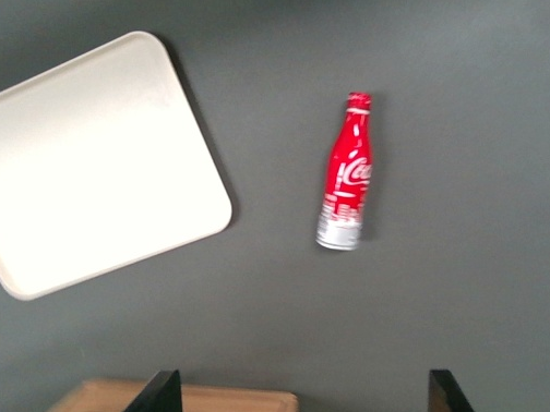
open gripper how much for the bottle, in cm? 5
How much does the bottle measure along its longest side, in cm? 18
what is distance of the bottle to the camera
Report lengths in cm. 49
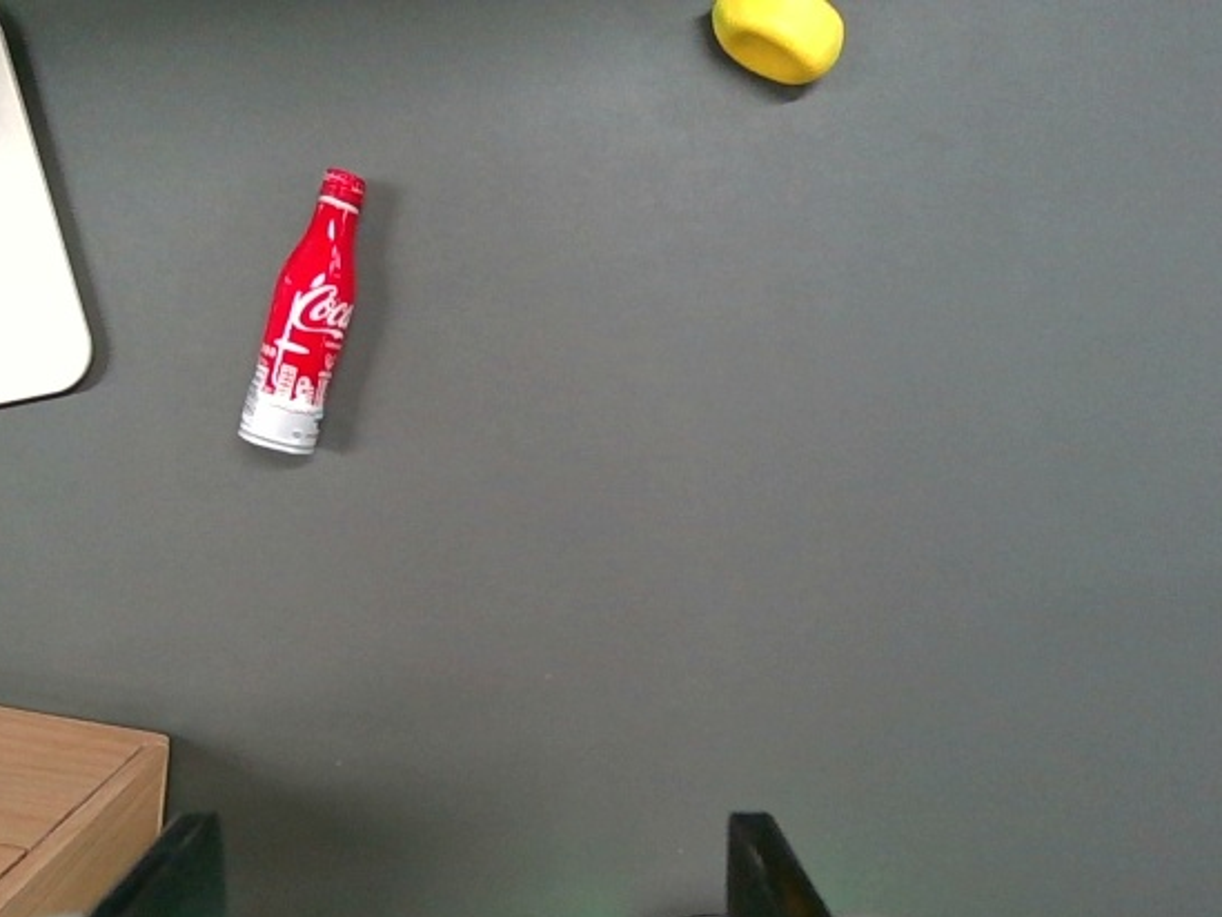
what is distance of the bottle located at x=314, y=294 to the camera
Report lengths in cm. 55
